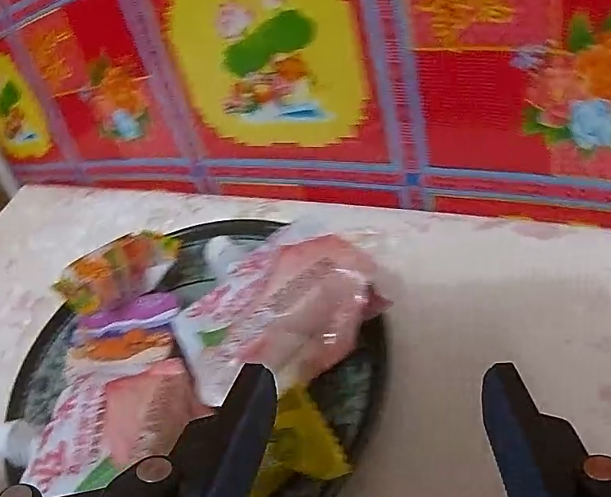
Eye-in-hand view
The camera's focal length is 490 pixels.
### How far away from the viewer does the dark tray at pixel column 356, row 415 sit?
151 millimetres

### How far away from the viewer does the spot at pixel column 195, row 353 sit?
166 millimetres

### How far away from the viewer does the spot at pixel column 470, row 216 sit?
231 millimetres

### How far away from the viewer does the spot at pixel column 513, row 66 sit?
188 millimetres

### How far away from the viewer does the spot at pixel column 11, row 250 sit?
340 millimetres

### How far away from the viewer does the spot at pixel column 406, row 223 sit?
241 millimetres

